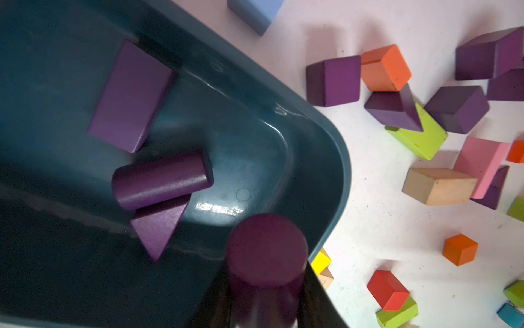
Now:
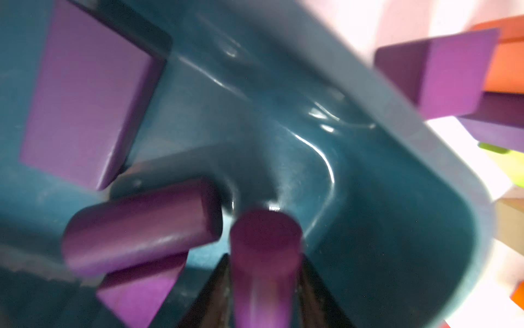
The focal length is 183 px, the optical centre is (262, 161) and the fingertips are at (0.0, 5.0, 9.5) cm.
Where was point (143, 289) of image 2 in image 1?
[161, 218]
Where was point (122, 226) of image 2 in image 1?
[151, 173]
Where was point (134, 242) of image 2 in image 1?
[158, 184]
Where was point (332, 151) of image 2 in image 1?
[285, 131]
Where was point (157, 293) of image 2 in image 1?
[170, 221]
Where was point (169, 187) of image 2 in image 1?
[179, 152]
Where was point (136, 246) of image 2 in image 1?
[159, 186]
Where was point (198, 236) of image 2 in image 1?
[199, 183]
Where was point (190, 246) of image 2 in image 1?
[194, 191]
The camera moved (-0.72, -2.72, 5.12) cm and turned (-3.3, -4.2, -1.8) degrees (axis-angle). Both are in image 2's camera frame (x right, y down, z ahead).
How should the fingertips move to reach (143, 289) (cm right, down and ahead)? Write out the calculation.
Match in image 1: (161, 218)
Lens distortion: small
Without the rotation = (161, 218) rotated by (3.3, 4.2, 1.8) degrees = (178, 202)
Shift in y = 202 - 289 = -87 px
Pixels from centre = 202 - 161 = 41 px
Depth = (focal length * move down - pixels from centre * move ahead) / shift = (183 * (-2.72) - 41 * 5.12) / (-87) = (-497.76 - 209.92) / (-87) = -707.68 / (-87) = 8.1 cm
Right of the camera: about -5.3 cm
Down from the camera: about 5.3 cm
Offset = (right, down, depth) - fingertips = (-5.3, 5.3, 8.1) - (0.0, 5.0, 9.5) = (-5.3, 0.3, -1.4) cm
Is that point where the fingertips would close? no
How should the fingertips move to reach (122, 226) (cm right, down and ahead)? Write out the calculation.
Match in image 1: (151, 173)
Lens distortion: small
Without the rotation = (151, 173) rotated by (3.3, 4.2, 1.8) degrees = (169, 159)
Shift in y = 159 - 226 = -67 px
Pixels from centre = 159 - 161 = -2 px
Depth = (focal length * move down - pixels from centre * move ahead) / shift = (183 * (-2.72) - (-2) * 5.12) / (-67) = (-497.76 - (-10.24)) / (-67) = -487.52 / (-67) = 7.3 cm
Right of the camera: about -5.6 cm
Down from the camera: about 2.4 cm
Offset = (right, down, depth) - fingertips = (-5.6, 2.4, 7.3) - (0.0, 5.0, 9.5) = (-5.6, -2.6, -2.2) cm
Is that point where the fingertips would close? no
